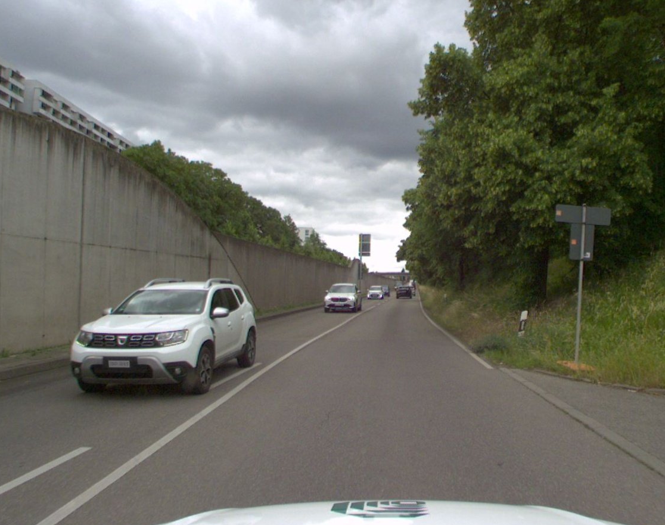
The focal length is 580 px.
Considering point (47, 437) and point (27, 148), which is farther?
point (27, 148)

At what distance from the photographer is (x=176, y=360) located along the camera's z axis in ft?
27.4

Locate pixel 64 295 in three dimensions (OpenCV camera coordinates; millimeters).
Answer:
(-5704, 730, 12866)

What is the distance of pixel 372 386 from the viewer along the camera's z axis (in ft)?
27.9

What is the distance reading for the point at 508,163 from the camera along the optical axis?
14.5m

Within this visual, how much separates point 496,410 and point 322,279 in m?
39.5

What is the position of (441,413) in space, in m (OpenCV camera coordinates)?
(1.34, 1.79, 6.79)

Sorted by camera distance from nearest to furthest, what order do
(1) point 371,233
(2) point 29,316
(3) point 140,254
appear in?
(2) point 29,316
(3) point 140,254
(1) point 371,233

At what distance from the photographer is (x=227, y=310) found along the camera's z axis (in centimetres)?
957

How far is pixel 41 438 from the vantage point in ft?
19.5

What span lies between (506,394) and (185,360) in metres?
4.55

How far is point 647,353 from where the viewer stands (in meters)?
8.63

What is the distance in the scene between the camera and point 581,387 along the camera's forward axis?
824 cm

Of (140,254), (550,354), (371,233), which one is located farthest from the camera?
(371,233)

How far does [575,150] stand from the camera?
1406 cm

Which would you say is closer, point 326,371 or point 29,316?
point 326,371

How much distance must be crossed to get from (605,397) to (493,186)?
8172 mm

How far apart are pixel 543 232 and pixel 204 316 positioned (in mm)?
9421

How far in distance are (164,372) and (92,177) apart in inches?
282

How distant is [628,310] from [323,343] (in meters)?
7.32

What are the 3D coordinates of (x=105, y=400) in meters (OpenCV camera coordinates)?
(-2.94, 1.80, 7.78)

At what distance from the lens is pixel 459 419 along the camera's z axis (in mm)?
6407

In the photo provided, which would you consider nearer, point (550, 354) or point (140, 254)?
point (550, 354)
